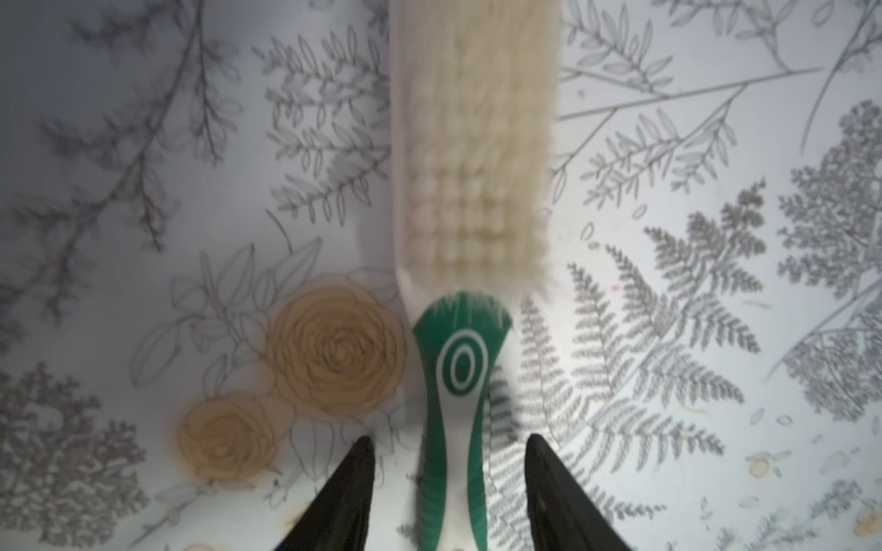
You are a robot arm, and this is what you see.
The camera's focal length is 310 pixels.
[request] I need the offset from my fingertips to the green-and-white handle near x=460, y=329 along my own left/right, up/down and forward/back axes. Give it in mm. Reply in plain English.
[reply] Seen from the gripper's frame, the fingertips reach the green-and-white handle near x=460, y=329 by moving 4 millimeters right, 39 millimeters up and 4 millimeters forward.
